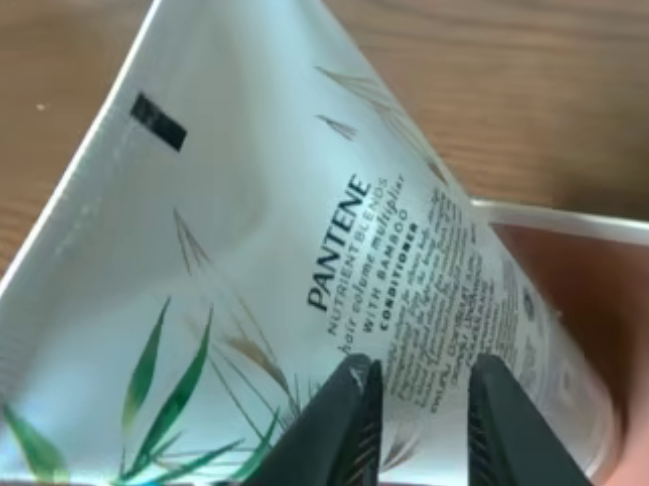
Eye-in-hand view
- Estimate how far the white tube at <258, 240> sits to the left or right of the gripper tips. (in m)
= left 0.021
